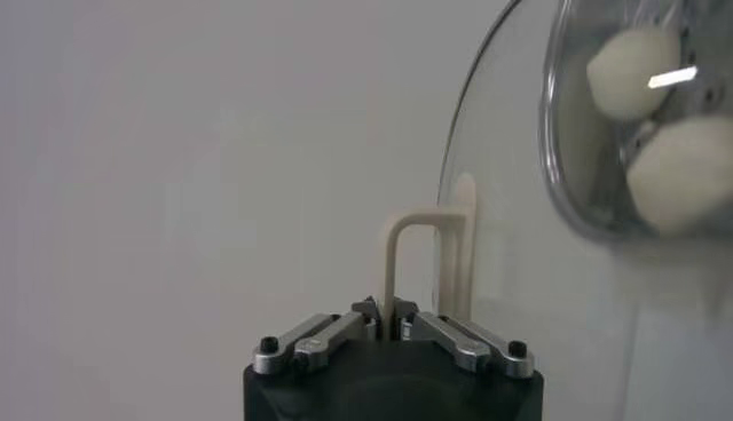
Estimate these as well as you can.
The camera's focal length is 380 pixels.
What depth does the camera see pixel x=628, y=44 at?
Answer:
approx. 29.6cm
What depth does the camera see pixel x=227, y=286 at?
Answer:
approx. 58.0cm
What depth does the camera see pixel x=157, y=251 at?
Answer:
approx. 58.9cm
What depth does the camera see pixel x=309, y=298 at?
Answer:
approx. 56.4cm
What depth does the camera see pixel x=377, y=205 at?
Answer:
approx. 54.0cm
